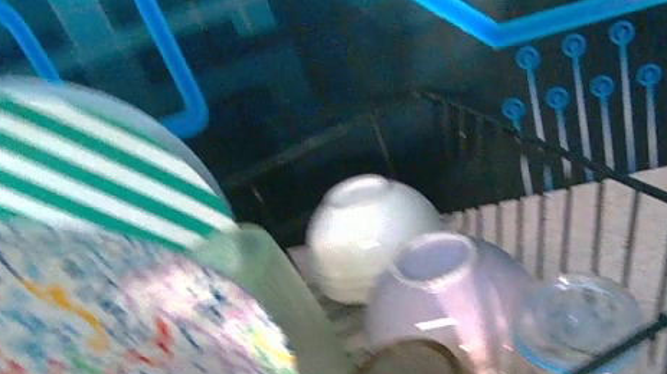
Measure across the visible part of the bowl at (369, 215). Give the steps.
Actual size ≈ 10.0 cm
Edge pixels: (316, 278), (409, 185)
Size in pixels = √((409 - 316)² + (278 - 185)²) = 132 px
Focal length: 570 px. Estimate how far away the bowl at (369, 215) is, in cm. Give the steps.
Distance = focal length × actual size / size in pixels = 570 × 10.0 / 132 = 43.2 cm
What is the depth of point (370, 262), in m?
0.41
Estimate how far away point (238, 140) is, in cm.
51.4
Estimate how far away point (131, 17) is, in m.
0.46
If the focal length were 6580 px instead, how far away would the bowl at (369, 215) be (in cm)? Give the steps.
Distance = focal length × actual size / size in pixels = 6580 × 10.0 / 132 = 498.5 cm
